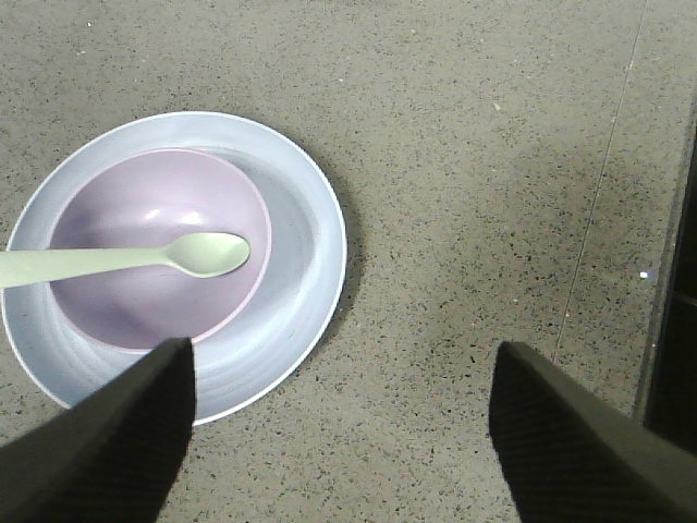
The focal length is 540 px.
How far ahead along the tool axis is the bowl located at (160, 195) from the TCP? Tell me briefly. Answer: The gripper's remaining advance to be level with the bowl located at (160, 195) is 260 mm.
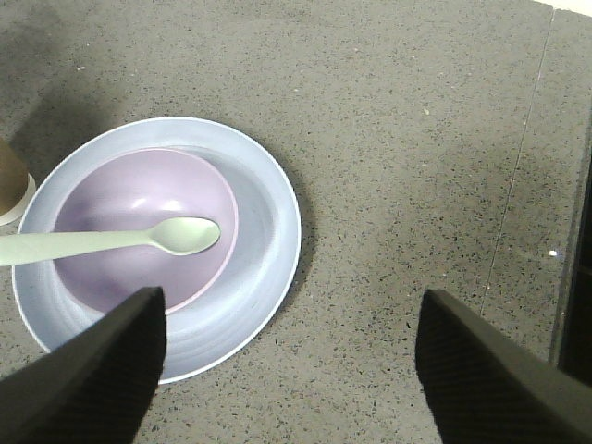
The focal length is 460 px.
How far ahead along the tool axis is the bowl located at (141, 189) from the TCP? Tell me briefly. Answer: The gripper's remaining advance to be level with the bowl located at (141, 189) is 260 mm.
